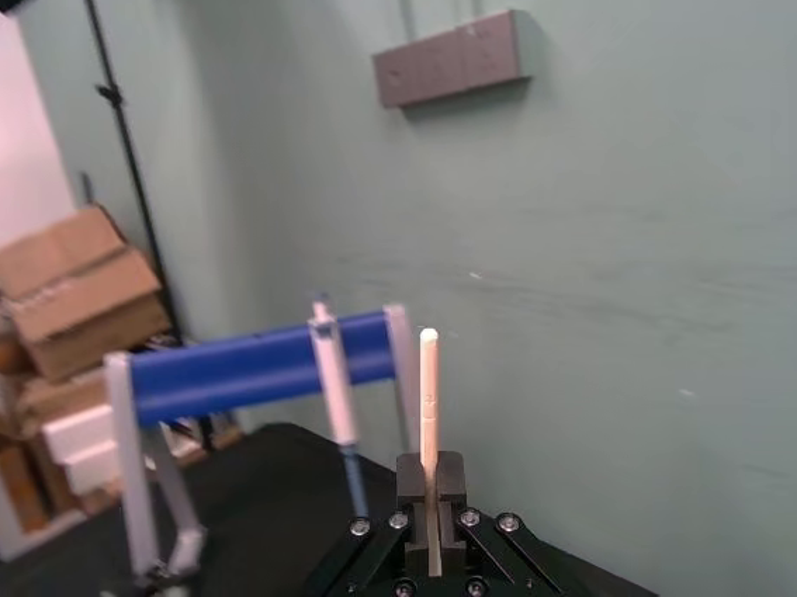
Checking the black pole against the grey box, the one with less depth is the grey box.
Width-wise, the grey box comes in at 9.0cm.
